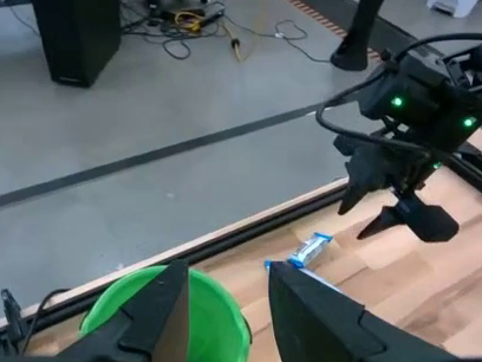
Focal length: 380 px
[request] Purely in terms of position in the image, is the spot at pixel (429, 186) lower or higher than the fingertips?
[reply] Higher.
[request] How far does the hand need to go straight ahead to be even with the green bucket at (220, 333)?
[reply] About 0.268 m.
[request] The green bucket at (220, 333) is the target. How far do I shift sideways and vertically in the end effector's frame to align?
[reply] 0.017 m to the right; 0.225 m down.
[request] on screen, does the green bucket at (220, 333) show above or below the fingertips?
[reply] Below.
